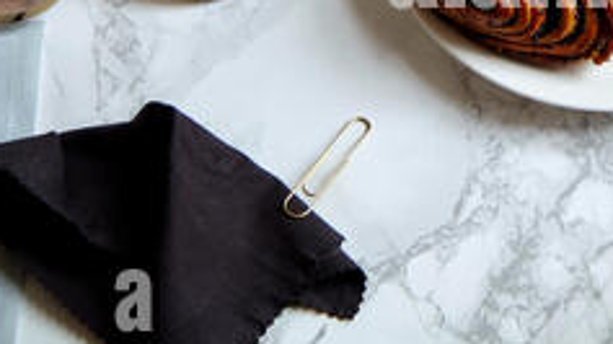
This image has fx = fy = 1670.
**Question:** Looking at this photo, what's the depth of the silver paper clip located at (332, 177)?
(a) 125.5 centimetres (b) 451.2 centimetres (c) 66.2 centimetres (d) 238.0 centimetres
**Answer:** c

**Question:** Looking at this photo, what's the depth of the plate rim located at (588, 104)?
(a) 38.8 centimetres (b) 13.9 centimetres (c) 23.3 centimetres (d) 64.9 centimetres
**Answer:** d

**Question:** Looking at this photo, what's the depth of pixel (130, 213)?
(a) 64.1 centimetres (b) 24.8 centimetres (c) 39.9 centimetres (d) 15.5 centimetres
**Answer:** a

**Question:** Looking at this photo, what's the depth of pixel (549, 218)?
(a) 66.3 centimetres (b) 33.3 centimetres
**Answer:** a

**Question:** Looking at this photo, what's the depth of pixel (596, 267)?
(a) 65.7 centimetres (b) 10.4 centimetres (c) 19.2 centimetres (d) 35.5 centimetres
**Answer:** a

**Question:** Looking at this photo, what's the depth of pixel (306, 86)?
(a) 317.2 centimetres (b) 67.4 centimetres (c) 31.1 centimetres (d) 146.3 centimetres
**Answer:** b

